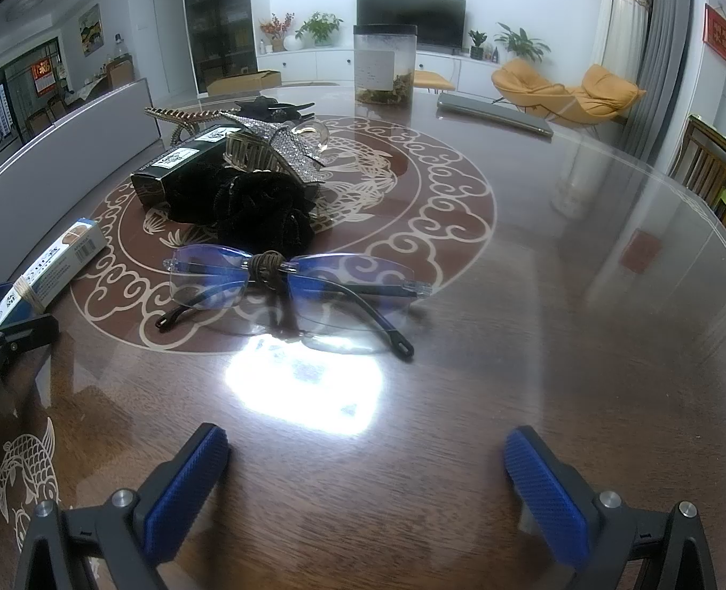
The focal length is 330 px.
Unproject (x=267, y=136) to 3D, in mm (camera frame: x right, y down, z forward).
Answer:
(-61, -103, 189)

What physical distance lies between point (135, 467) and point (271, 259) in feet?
0.373

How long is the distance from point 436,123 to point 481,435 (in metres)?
0.361

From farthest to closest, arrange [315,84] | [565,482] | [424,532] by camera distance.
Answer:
[315,84] > [424,532] > [565,482]

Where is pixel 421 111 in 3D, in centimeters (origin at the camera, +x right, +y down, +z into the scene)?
(7.7, -25.1, 39.2)

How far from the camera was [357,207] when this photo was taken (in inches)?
8.51

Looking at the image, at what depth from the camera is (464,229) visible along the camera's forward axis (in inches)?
7.99

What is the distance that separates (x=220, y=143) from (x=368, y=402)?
0.768 ft

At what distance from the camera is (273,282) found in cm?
15.3

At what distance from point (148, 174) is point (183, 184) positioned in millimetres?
62

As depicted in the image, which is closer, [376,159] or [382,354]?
[382,354]

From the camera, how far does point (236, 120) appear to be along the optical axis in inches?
7.61

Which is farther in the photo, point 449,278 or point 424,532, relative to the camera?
point 449,278

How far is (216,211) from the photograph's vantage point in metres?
0.172

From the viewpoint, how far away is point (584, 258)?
19.0cm

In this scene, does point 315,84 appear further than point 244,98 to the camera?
Yes

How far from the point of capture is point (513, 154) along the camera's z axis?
0.303 meters

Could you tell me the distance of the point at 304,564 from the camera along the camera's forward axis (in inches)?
3.24

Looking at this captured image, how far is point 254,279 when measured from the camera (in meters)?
0.152

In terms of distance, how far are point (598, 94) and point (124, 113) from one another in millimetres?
2381

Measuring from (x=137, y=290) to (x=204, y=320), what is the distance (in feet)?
0.209

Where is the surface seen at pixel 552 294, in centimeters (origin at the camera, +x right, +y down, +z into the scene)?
(10.8, -0.3, 16.6)

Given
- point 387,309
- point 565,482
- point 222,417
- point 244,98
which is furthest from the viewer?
point 244,98
